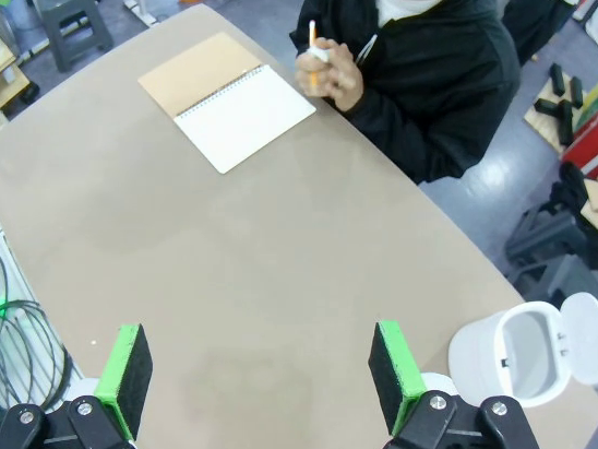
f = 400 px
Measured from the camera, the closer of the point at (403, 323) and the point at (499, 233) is the point at (403, 323).
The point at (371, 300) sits 56.9 centimetres from the camera.
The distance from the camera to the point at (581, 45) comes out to 240.4 centimetres.
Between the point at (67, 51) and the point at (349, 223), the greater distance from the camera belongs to the point at (67, 51).
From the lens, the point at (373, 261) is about 59.3 centimetres away.
